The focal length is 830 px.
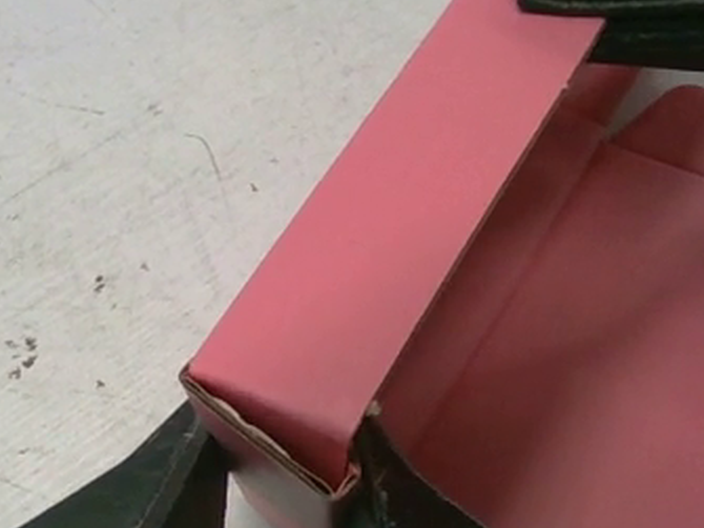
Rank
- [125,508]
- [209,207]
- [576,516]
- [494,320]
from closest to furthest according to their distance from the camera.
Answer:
[125,508]
[576,516]
[494,320]
[209,207]

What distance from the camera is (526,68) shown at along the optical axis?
0.114 meters

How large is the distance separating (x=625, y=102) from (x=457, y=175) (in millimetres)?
118

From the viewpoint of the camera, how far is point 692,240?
0.622 ft

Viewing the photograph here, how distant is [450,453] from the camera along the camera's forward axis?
0.171m

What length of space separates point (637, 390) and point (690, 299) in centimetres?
2.5

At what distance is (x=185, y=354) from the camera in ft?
0.635

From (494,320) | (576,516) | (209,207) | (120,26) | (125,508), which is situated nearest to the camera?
(125,508)

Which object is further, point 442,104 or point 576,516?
point 576,516

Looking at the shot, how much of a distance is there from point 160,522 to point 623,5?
0.088 meters

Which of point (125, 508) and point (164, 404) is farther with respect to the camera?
point (164, 404)

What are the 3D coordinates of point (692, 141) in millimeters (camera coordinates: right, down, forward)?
(81, -29, 202)

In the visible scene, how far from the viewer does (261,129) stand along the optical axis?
0.229 meters

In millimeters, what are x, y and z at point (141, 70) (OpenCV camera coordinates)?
(-63, -57, 248)

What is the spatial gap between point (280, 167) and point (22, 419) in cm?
9.1

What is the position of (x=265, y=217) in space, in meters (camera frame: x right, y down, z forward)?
(-0.022, -0.012, 0.212)

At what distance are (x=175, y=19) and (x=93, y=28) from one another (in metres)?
0.027

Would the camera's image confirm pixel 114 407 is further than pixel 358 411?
Yes

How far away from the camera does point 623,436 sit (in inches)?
6.65

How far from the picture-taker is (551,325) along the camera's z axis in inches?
7.20

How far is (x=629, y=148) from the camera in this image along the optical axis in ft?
0.671

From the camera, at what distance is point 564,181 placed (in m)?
0.202

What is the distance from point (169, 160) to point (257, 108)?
0.094 ft
